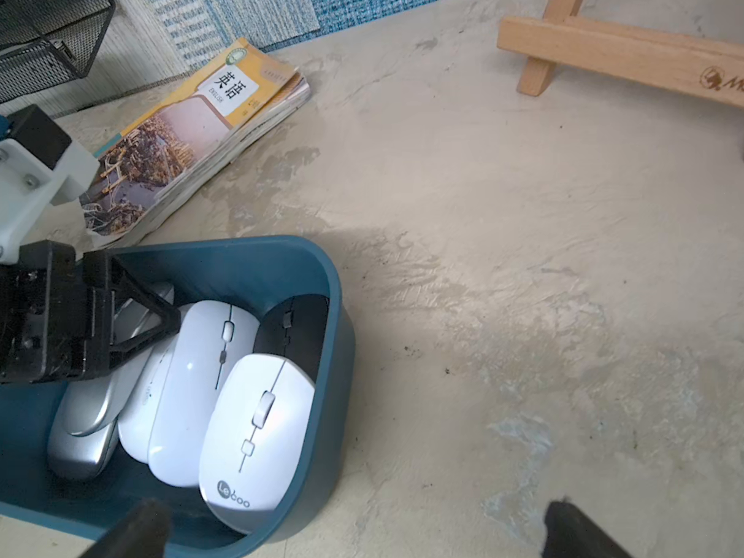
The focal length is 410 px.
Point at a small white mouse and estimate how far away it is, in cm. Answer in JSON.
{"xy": [257, 431], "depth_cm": 20.8}
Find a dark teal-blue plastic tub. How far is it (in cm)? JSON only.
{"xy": [248, 272], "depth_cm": 28.8}
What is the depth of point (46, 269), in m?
0.224
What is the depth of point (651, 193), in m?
0.261
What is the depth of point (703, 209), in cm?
24.6
